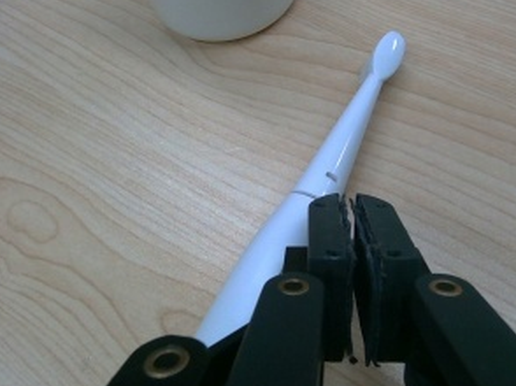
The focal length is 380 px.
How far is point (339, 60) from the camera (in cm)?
16.1
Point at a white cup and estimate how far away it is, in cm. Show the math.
Location: (207, 14)
Edge pixels: (160, 15), (279, 15)
Size in the image = 279 − 160 = 119 px
Actual size ≈ 5.1 cm
Distance from the camera = focal length × actual size ÷ size in the image = 380 × 5.1 ÷ 119 = 16.3 cm
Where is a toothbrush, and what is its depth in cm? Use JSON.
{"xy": [283, 232], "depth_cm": 9.7}
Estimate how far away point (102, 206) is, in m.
0.140
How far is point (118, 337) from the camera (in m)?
0.118
